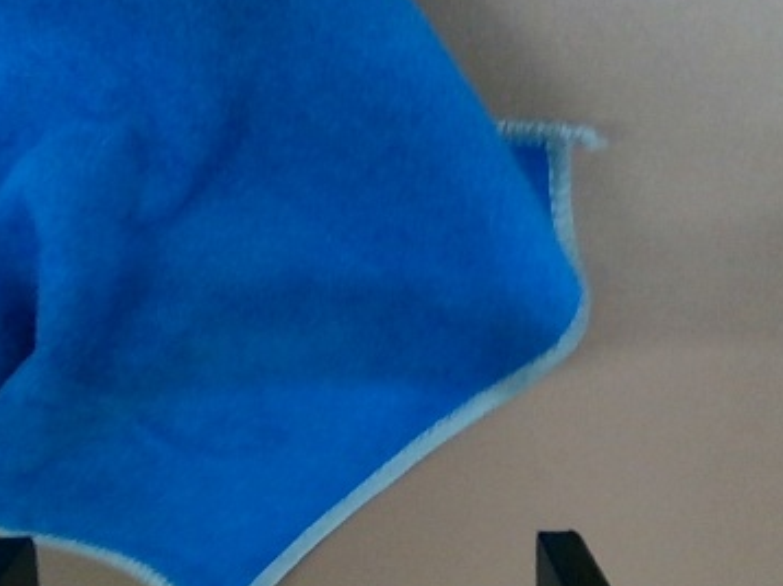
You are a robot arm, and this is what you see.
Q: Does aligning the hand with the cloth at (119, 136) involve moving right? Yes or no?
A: No
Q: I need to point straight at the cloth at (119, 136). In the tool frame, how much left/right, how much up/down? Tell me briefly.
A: The gripper should go 5.0cm left and 7.9cm up.
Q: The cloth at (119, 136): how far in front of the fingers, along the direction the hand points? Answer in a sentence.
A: Moving straight along its axis, the tool tip reaches the level of the cloth at (119, 136) after 7.5cm.
